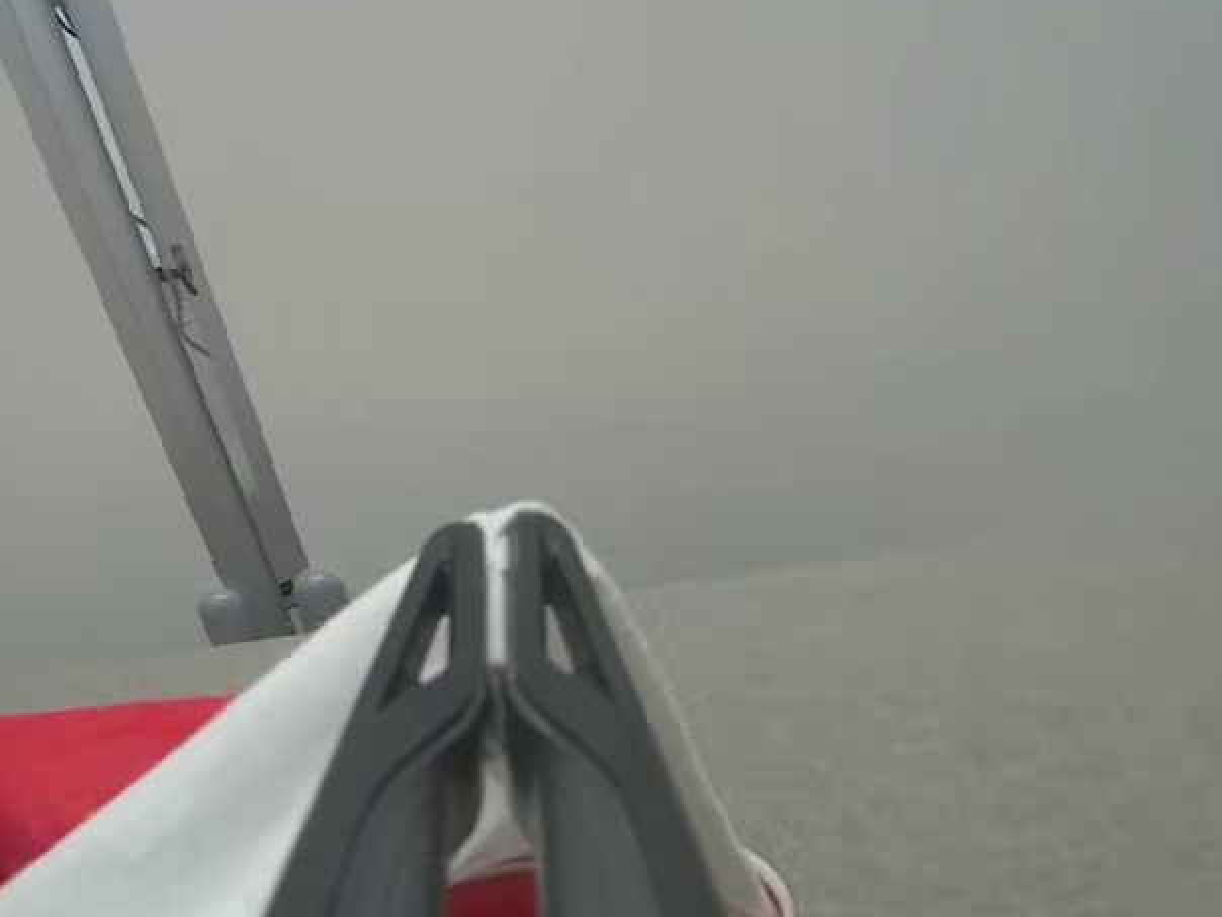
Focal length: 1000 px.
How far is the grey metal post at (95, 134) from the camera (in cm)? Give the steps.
Real span: about 7.4 cm
Endpoints: (43, 154), (149, 115)
Apparent span = sqrt((149 - 43)^2 + (154 - 115)^2) = 113 px
Depth = focal length * real span / apparent span = 1000 * 7.4 / 113 = 65.5 cm
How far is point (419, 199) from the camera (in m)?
0.634
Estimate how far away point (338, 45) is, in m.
0.600
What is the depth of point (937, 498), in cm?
67.3
